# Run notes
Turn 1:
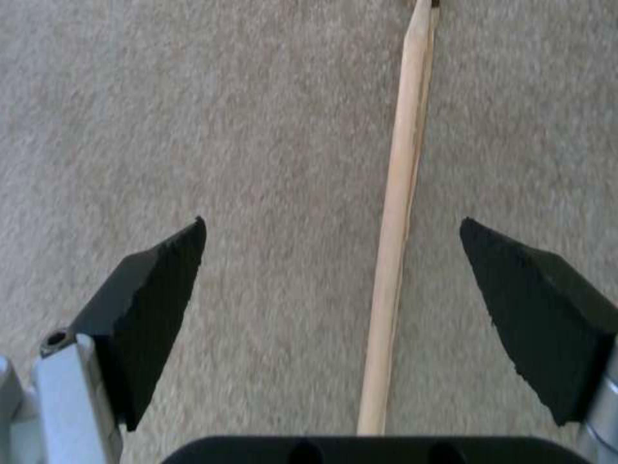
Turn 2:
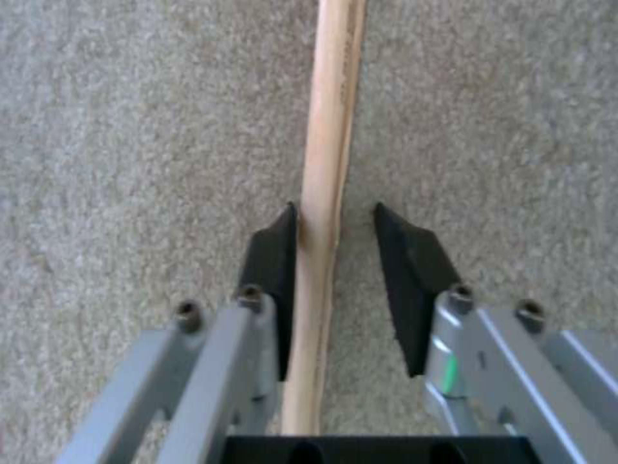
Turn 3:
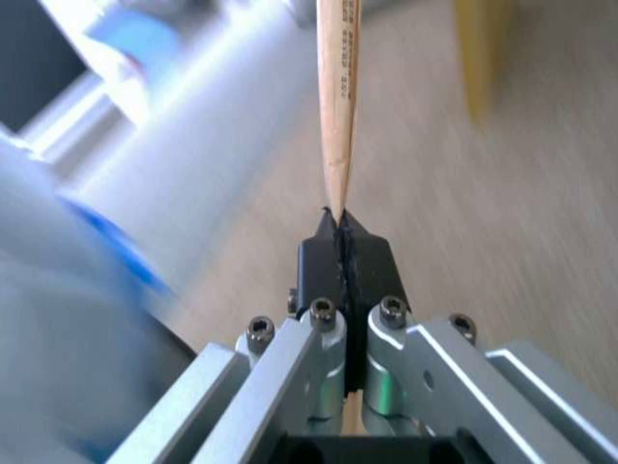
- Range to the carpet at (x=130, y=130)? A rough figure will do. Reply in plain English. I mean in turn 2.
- The carpet at (x=130, y=130) lies at roughly 154 mm from the camera.
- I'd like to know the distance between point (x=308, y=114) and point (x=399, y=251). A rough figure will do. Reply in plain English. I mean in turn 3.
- The distance separating point (x=308, y=114) and point (x=399, y=251) is roughly 611 mm.
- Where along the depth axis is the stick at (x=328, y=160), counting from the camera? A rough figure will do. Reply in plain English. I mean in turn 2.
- From where the picture was taken, the stick at (x=328, y=160) is about 127 mm away.
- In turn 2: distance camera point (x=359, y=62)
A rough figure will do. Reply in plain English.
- The distance between the lens and point (x=359, y=62) is 131 mm.
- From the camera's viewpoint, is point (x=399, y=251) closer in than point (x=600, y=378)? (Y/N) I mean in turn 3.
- N
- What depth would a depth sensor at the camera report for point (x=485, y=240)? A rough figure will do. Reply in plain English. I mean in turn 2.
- Point (x=485, y=240) has a depth from the camera of 124 mm.
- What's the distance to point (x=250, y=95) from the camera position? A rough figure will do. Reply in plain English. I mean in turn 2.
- Judging by eye, point (x=250, y=95) is 142 mm from the camera.
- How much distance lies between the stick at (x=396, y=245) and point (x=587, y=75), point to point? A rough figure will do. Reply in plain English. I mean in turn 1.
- As the crow flies, the stick at (x=396, y=245) to point (x=587, y=75) is 127 mm.
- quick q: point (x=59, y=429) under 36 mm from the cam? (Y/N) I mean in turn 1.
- N
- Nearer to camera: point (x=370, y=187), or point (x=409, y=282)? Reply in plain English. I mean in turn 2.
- Weighing point (x=370, y=187) against point (x=409, y=282) for camera distance, the nearer is point (x=409, y=282).
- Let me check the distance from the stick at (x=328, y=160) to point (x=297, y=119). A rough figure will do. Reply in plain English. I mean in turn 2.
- Measured in 3D, the distance from the stick at (x=328, y=160) to point (x=297, y=119) is 23 mm.
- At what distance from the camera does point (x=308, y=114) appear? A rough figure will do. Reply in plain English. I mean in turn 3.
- The distance from the camera to point (x=308, y=114) is 995 mm.
